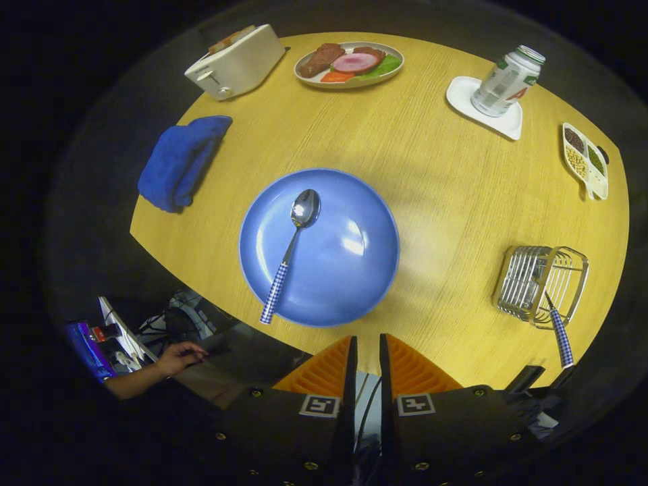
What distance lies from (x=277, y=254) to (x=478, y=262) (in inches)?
10.45

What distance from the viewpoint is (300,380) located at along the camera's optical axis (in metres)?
0.086

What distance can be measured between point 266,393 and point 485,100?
0.434 meters

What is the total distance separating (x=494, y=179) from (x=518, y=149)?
9.6 cm

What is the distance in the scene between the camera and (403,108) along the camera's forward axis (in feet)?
0.876

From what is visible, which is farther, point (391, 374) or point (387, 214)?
point (387, 214)

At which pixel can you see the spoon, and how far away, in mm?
[276,293], 260 mm

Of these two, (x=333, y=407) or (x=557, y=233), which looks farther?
(x=557, y=233)

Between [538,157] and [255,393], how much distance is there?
18.24 inches

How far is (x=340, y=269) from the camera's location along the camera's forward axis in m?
0.271

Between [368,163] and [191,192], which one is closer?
[368,163]

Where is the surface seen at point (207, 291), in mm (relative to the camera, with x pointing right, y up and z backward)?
(-202, -88, -332)

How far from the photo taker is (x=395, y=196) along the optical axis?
265 mm

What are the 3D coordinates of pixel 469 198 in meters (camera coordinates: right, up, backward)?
(0.187, 0.071, -0.240)

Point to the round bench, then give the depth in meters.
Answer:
(460,202), 0.243 meters

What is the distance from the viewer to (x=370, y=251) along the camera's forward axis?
261mm

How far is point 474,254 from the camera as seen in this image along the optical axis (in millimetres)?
236

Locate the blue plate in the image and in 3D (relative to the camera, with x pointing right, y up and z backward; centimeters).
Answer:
(339,270), at (1.9, -3.9, -27.1)

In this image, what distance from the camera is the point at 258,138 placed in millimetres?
325

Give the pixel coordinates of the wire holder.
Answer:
(538, 285)

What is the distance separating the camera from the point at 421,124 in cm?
25.9

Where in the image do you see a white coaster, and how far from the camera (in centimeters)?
(464, 96), 23.4 centimeters

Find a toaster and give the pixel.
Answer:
[236,62]
